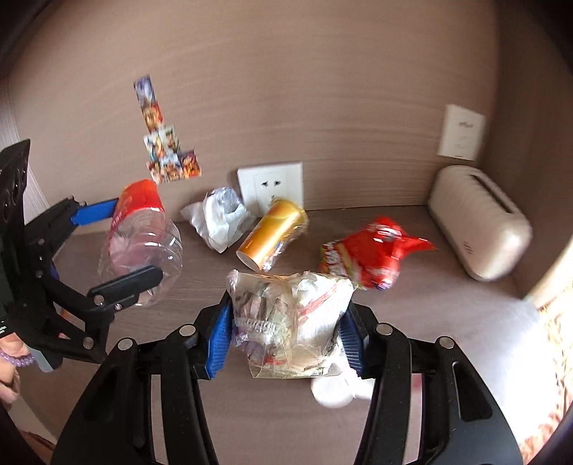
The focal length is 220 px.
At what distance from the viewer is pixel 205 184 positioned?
28.5 cm

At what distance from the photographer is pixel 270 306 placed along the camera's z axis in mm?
96

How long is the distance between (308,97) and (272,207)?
5.61 inches

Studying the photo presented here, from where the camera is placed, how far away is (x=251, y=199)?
28.9 centimetres

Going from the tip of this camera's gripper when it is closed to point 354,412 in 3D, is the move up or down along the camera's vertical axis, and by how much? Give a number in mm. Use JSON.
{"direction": "down", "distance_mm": 121}

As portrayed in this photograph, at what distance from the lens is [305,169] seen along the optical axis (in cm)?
26.9

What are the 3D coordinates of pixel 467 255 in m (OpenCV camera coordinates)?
(0.244, 0.028, 0.220)

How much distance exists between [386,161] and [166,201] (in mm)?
323

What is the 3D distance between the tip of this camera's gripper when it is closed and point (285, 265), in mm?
139

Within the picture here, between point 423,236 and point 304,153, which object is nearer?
point 304,153

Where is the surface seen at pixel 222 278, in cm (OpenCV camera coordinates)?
(-7.7, 5.3, 25.9)

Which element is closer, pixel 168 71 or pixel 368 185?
pixel 168 71

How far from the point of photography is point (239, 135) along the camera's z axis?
237mm

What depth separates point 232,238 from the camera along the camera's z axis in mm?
284

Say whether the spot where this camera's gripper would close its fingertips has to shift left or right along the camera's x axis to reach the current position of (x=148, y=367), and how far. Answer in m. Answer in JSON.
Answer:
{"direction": "left", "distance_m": 0.053}

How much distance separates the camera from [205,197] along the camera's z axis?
0.273 metres

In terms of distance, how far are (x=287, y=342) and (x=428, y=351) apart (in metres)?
0.063

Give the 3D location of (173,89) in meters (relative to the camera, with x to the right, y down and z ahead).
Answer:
(-0.129, -0.168, 0.188)

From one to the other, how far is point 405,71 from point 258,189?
0.787ft

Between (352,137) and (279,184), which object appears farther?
(279,184)

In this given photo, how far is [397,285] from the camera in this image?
23.2cm

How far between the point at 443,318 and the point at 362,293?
0.107 meters

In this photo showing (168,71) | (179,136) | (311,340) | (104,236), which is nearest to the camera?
(311,340)

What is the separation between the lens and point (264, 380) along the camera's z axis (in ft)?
0.561

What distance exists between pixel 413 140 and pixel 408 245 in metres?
0.138

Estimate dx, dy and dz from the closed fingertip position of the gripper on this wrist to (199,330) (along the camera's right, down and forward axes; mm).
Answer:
(-37, 3, -50)

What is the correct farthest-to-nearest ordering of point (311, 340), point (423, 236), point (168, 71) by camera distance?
point (423, 236), point (168, 71), point (311, 340)
